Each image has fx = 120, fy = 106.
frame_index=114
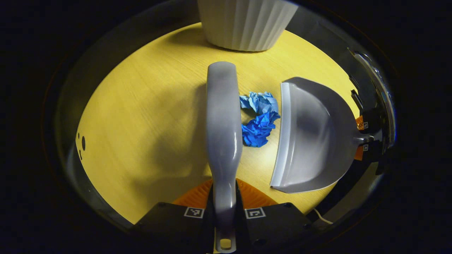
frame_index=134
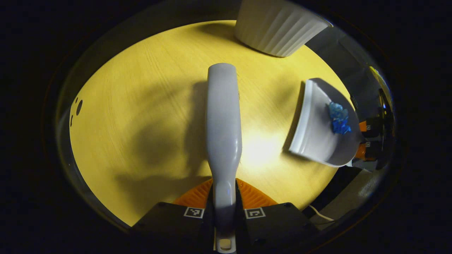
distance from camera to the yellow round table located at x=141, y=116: 12.8 centimeters.
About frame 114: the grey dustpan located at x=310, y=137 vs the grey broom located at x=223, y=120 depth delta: 6.6 centimeters.
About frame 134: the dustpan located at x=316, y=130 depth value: 17.4 centimeters.
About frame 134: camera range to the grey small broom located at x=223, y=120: 9.8 centimeters.
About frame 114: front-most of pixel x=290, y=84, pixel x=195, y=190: Pixel x=195, y=190.
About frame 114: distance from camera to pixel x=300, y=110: 17.2 centimeters.
